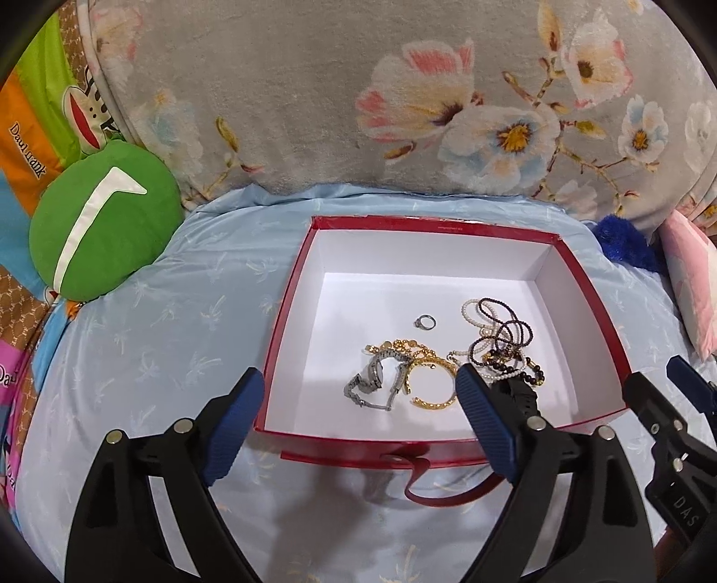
The estimated depth of the spot at x=561, y=154 from the camera is 353 millimeters.
In this image, the spot at x=229, y=224 is behind the spot at x=437, y=411 by roughly 201 millimeters.
The spot at x=179, y=417 is at a depth of 228 millimeters.
